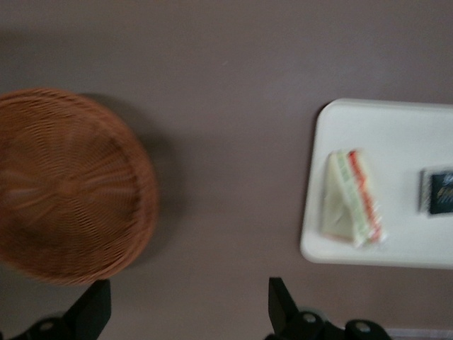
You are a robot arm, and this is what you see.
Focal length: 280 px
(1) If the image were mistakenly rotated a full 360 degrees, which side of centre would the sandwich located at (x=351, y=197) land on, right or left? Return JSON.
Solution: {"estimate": "right"}
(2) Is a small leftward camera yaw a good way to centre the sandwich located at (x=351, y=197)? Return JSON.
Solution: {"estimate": "no"}
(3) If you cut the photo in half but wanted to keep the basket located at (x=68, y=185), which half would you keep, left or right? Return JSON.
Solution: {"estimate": "left"}
